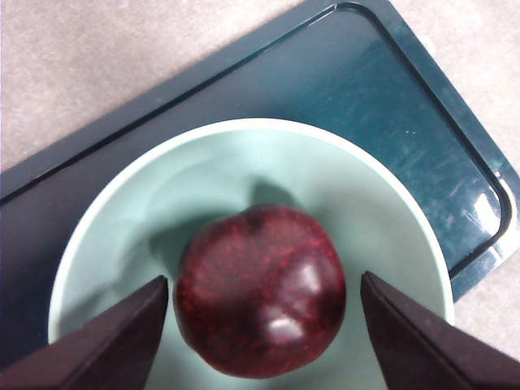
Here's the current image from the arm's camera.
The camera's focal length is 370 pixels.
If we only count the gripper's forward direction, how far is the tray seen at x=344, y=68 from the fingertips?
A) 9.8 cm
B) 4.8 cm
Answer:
A)
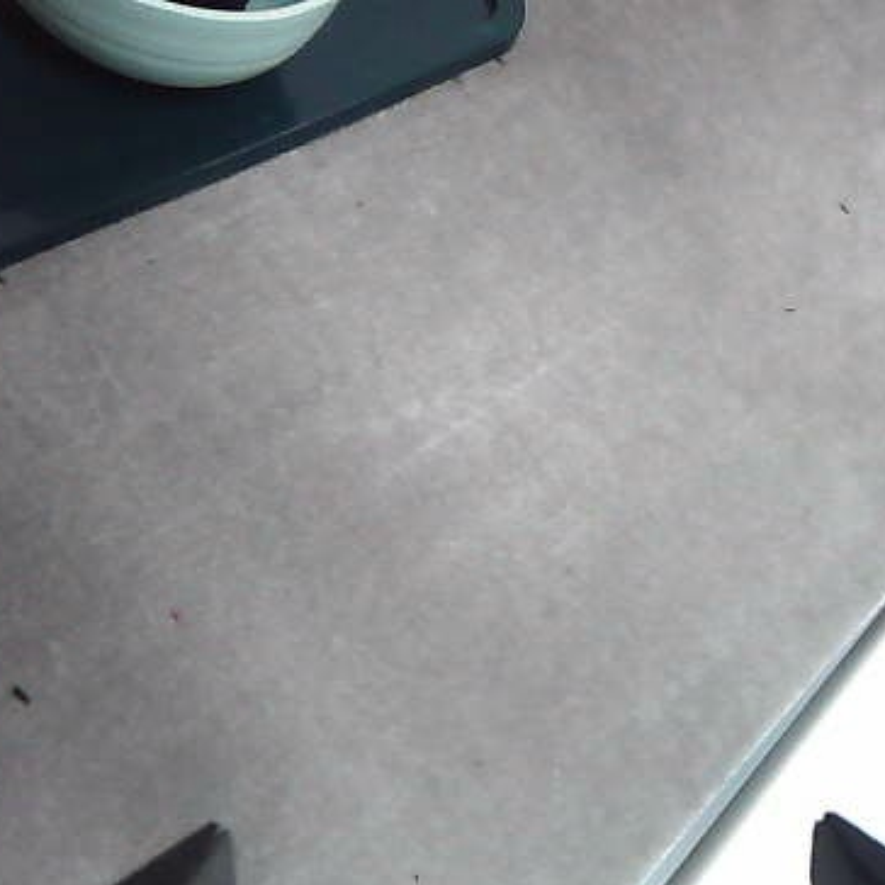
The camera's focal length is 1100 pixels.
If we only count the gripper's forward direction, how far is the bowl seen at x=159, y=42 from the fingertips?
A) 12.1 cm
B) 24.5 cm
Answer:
B)
